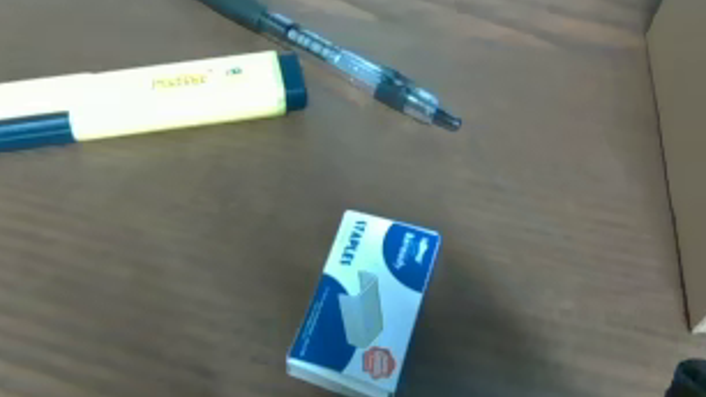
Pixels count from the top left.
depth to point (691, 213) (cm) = 25
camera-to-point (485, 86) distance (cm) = 29
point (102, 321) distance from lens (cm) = 22
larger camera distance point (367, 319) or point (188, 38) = point (188, 38)
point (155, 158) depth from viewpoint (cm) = 26
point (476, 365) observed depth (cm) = 23
